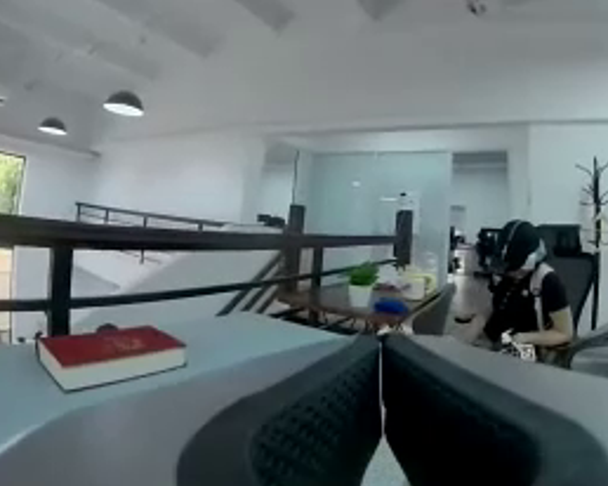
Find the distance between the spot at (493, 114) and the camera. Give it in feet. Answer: 10.2 feet
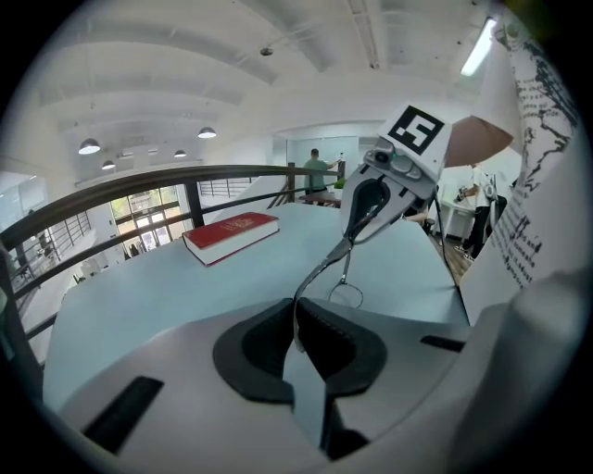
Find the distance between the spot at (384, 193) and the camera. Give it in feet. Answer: 0.6 feet
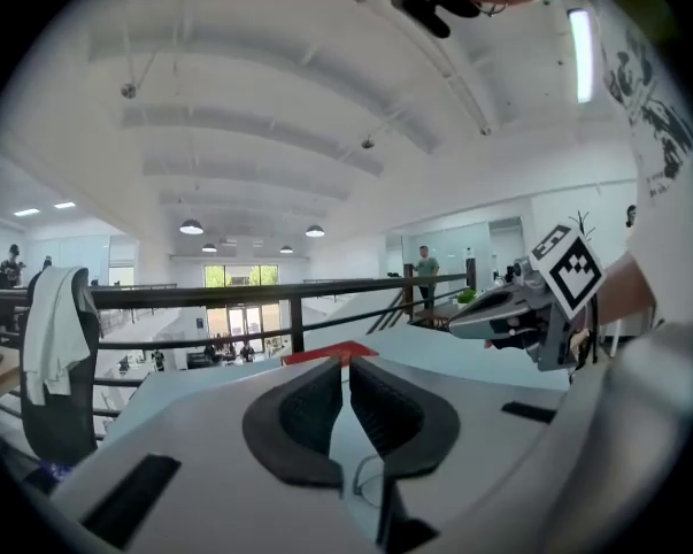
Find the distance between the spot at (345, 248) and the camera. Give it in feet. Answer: 19.2 feet
